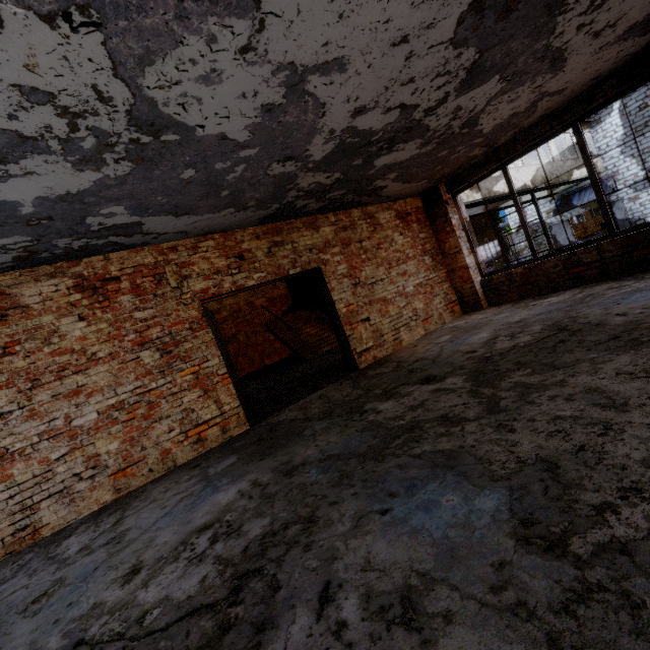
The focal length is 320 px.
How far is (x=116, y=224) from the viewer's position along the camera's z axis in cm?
395

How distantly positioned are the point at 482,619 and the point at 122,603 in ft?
7.31

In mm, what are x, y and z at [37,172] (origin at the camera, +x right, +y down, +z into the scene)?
(-2345, -1245, 2646)

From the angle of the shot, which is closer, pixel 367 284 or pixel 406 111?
pixel 406 111

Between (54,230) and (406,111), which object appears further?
(406,111)

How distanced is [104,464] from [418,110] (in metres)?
6.03

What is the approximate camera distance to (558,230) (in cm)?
2248

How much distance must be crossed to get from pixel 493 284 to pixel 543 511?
699 centimetres

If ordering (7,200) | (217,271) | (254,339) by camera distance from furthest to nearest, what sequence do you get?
(254,339) → (217,271) → (7,200)

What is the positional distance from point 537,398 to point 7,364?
18.9 feet

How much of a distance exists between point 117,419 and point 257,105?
13.8ft

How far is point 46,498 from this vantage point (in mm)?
3928

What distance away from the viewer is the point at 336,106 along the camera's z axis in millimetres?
3283

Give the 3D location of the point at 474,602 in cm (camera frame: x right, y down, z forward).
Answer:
(60, 111, 130)

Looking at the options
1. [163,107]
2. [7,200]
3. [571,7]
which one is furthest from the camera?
[571,7]

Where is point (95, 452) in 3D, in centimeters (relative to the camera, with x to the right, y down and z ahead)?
(-298, 166, 423)

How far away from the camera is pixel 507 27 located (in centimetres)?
309

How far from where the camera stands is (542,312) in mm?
5457

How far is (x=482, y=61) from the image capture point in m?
3.48

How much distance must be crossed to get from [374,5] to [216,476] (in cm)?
451

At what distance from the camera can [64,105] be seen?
85.0 inches

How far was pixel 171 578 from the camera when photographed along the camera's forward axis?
2186mm

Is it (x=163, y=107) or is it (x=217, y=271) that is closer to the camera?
(x=163, y=107)
